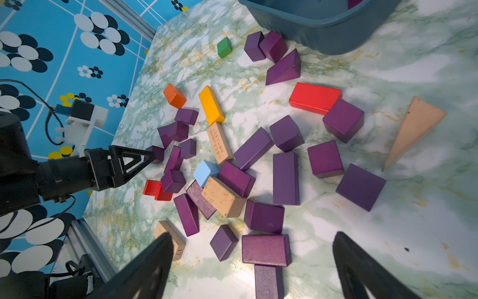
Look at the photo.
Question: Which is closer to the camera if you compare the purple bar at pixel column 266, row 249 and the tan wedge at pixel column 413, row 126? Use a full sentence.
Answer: Of the purple bar at pixel column 266, row 249 and the tan wedge at pixel column 413, row 126, the lower depth value goes to the tan wedge.

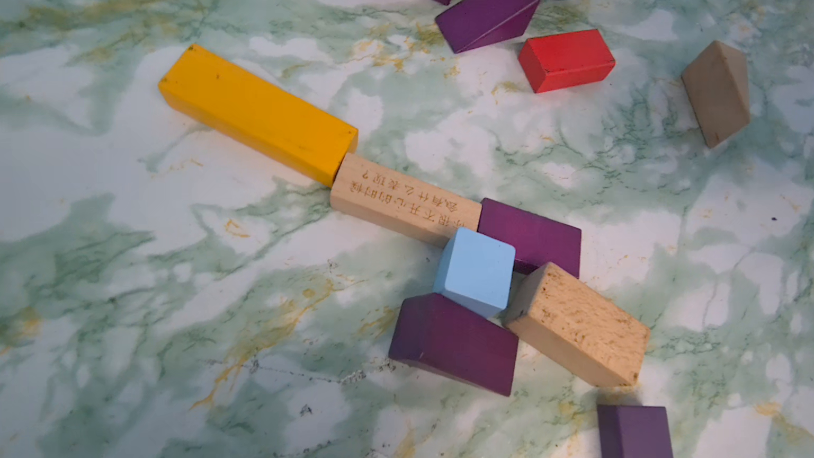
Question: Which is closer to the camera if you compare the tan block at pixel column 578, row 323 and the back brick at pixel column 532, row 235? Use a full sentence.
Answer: Of the tan block at pixel column 578, row 323 and the back brick at pixel column 532, row 235, the lower depth value goes to the tan block.

